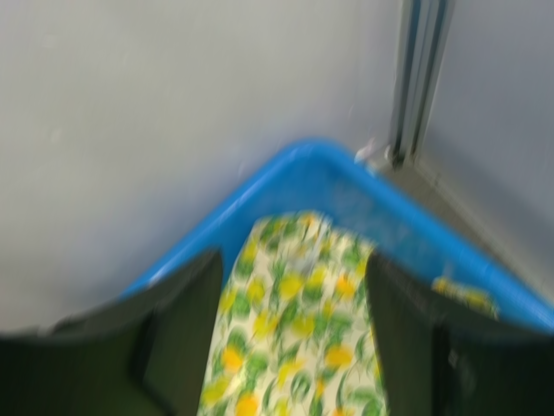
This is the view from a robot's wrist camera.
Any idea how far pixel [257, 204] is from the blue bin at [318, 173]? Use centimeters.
6.7
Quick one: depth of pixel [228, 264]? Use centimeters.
37.1
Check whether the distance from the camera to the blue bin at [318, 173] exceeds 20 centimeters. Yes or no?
Yes
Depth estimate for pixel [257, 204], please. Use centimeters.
36.0
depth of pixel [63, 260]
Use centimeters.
32.7
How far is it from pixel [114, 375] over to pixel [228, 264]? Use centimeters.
30.8
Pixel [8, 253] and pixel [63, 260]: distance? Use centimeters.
4.3
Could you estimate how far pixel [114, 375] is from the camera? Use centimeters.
6.5
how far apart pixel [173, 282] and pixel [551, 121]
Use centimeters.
30.9
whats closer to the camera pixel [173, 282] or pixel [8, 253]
pixel [173, 282]
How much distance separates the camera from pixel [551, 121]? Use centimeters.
27.7
